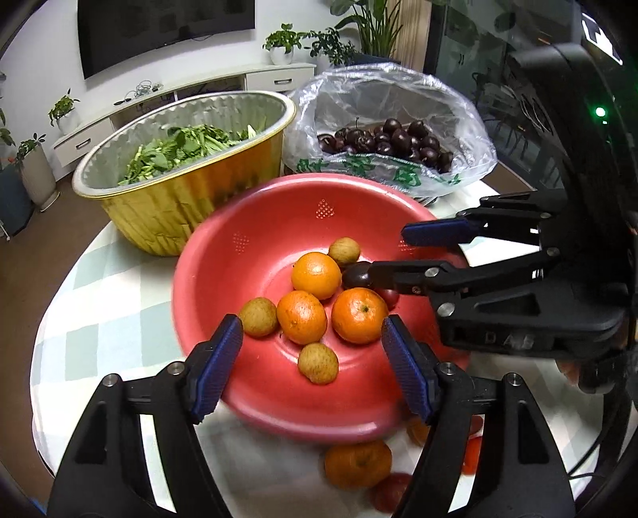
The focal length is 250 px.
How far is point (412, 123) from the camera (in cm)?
31.4
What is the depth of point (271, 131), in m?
0.165
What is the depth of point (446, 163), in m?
0.265
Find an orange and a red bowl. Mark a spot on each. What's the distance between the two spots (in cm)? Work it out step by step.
Orange: at (302, 317), depth ~ 14.7 cm
Red bowl: at (223, 255), depth ~ 17.0 cm
Gap in the image plane ~ 6.9 cm
Depth gap = 17.0 - 14.7 = 2.3 cm
Distance = sqrt(gap in the image plane**2 + depth gap**2) = sqrt(6.9**2 + 2.3**2) = 7.3 cm
